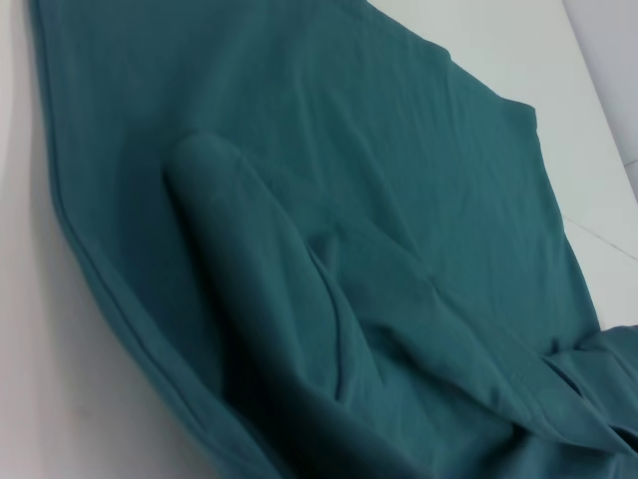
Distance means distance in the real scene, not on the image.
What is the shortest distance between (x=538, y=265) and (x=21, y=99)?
0.434 m

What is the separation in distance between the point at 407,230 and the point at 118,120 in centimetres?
20.3

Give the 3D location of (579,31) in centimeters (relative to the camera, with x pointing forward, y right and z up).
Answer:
(103.9, 45.3, 36.0)

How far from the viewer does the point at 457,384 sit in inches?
14.08

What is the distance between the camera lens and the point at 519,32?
805 millimetres

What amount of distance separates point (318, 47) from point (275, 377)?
247 mm

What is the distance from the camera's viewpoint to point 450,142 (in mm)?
507

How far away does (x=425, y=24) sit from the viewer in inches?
22.70

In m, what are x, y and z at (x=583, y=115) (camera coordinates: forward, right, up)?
(0.872, 0.386, 0.183)

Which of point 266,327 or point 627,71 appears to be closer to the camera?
point 266,327

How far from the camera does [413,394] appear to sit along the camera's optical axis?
0.336 meters

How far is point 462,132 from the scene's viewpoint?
20.95 inches

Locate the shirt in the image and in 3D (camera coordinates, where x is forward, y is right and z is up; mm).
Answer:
(329, 249), at (334, 10, -3)

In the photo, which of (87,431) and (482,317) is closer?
(87,431)

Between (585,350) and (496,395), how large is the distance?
0.187 meters

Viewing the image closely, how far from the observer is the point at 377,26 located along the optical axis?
19.45 inches

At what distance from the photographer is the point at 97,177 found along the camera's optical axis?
246mm

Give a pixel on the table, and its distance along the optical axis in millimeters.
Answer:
(60, 398), 204 millimeters

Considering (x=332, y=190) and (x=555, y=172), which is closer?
(x=332, y=190)
